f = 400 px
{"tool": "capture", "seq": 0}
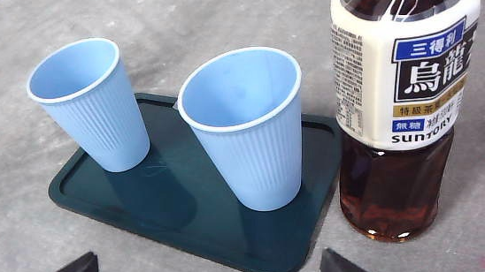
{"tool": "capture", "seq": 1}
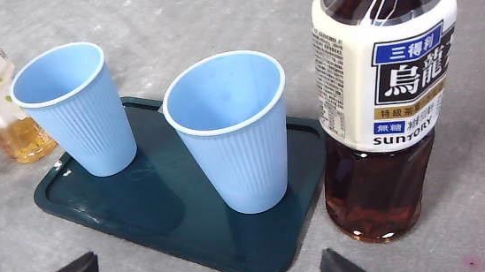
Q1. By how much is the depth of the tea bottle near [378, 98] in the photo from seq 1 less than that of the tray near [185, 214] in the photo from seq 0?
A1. 151 millimeters

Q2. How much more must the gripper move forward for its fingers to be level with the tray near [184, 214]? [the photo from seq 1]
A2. approximately 197 millimeters

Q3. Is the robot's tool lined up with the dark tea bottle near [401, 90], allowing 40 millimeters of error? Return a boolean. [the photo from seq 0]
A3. false

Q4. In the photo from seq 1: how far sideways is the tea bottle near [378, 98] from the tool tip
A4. right: 79 millimeters

